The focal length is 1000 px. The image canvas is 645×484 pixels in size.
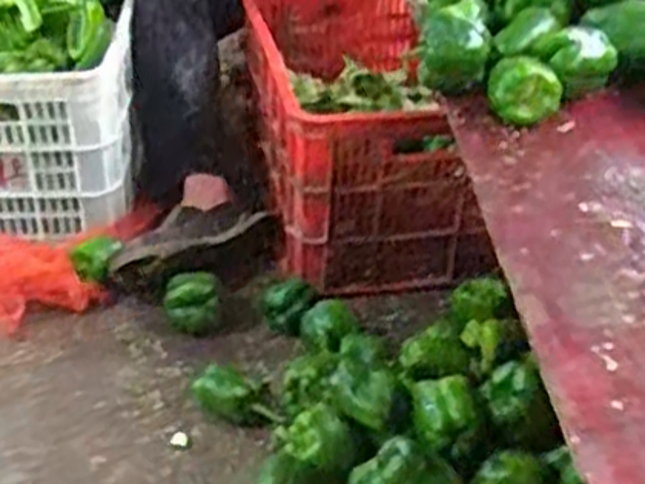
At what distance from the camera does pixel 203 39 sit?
1.274 metres

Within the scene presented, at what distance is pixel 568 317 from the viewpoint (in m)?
0.765

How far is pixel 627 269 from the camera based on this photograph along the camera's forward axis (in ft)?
2.680

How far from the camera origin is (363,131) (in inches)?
46.13

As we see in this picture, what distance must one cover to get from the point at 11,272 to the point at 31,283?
31 mm

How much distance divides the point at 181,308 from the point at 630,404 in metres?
0.604

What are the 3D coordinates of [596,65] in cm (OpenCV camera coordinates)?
(26.9, -17.4, 103.0)

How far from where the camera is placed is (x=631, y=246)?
33.14 inches

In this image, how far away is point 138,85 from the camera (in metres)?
1.280

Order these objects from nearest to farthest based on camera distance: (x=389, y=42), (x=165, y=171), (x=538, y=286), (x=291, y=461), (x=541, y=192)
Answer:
(x=538, y=286) < (x=541, y=192) < (x=291, y=461) < (x=165, y=171) < (x=389, y=42)

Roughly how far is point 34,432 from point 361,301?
43.1 cm

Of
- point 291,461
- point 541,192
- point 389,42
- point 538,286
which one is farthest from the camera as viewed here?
point 389,42

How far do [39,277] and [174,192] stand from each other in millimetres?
216

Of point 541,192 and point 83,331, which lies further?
point 83,331

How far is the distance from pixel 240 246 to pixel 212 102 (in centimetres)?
22.0

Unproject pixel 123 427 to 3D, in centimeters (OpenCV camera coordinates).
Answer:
(-21.5, 20.2, 106.7)

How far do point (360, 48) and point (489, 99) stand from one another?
53.1cm

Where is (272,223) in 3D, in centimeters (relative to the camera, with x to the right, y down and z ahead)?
(-6.3, -2.3, 125.0)

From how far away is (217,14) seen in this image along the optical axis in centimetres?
136.4

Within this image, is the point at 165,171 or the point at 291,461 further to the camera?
the point at 165,171

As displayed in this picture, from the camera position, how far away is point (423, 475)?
3.049ft

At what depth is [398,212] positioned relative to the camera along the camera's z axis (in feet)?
4.015
